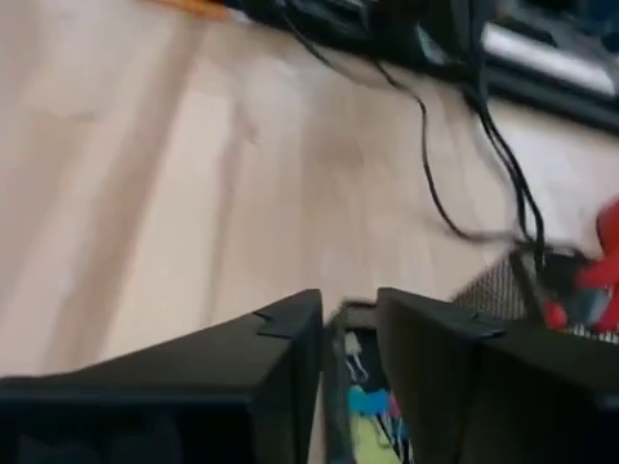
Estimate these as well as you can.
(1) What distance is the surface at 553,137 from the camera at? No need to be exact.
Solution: 44 cm.
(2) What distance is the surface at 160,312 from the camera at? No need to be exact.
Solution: 21 cm.
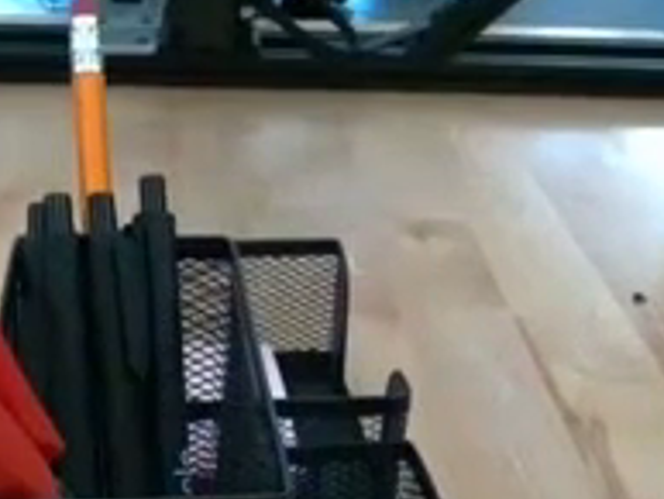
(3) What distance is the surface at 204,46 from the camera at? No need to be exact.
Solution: 73 cm.
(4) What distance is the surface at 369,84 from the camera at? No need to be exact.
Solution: 74 cm.
